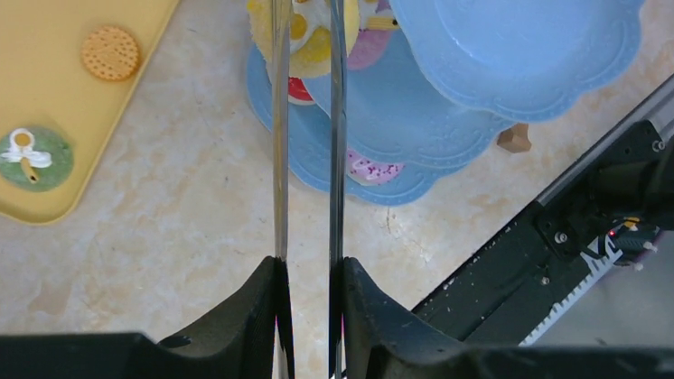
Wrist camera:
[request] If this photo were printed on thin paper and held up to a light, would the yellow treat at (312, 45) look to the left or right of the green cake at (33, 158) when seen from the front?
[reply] Right
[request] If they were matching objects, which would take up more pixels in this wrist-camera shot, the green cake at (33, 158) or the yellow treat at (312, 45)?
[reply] The yellow treat
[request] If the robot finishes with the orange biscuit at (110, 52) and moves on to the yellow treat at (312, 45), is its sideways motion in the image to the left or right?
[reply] Right
